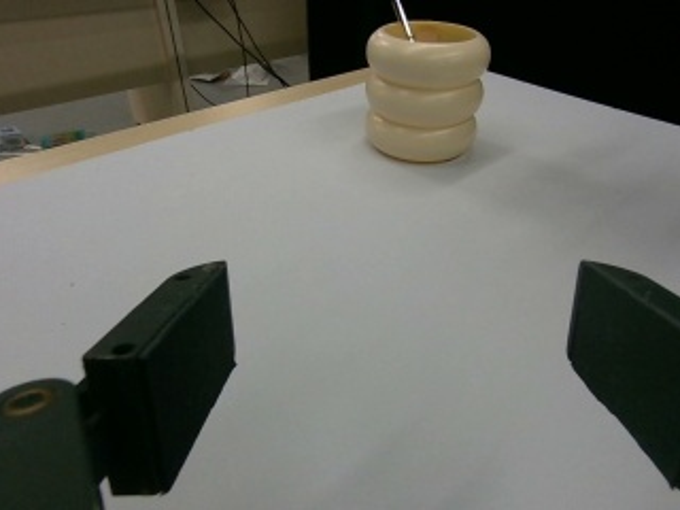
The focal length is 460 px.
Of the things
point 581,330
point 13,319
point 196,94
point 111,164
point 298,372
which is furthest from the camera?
point 196,94

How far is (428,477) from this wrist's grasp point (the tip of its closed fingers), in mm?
112

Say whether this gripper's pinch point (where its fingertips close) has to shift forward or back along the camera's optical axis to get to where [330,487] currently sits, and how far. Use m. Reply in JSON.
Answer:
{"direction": "forward", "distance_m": 0.069}

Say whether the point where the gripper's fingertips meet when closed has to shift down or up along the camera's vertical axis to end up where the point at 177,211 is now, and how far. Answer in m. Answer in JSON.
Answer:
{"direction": "up", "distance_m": 0.038}

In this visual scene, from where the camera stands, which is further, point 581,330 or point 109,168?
point 109,168

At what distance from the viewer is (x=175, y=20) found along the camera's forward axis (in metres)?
1.476

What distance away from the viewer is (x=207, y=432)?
0.200m

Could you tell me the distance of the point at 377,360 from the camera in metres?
0.232

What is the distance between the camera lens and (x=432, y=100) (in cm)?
36.0

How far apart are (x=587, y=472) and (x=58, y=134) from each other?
226.9 cm

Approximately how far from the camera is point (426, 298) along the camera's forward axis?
0.877ft

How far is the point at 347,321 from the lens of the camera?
25.3 cm

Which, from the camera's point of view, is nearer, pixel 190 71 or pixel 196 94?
pixel 190 71

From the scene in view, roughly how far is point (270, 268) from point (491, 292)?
5.32 inches

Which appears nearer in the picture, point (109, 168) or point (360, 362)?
point (360, 362)

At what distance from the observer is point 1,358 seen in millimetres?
233

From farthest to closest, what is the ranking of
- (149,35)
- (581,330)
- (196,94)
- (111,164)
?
1. (196,94)
2. (149,35)
3. (111,164)
4. (581,330)

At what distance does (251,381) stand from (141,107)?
1979mm

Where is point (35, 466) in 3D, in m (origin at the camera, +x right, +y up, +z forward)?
(-0.032, -0.022, 0.050)

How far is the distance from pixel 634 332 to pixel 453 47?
31.6 cm

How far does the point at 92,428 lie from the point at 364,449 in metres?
0.149

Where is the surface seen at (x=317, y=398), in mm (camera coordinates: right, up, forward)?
(-10, -66, 214)

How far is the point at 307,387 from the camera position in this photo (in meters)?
0.219

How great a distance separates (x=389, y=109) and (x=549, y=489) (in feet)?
0.964

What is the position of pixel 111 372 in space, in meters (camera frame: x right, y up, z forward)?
(-0.032, -0.017, 0.066)

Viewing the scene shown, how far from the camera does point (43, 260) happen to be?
29.4 centimetres

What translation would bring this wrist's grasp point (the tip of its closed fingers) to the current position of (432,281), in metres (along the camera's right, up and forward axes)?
(0.040, -0.010, 0.167)
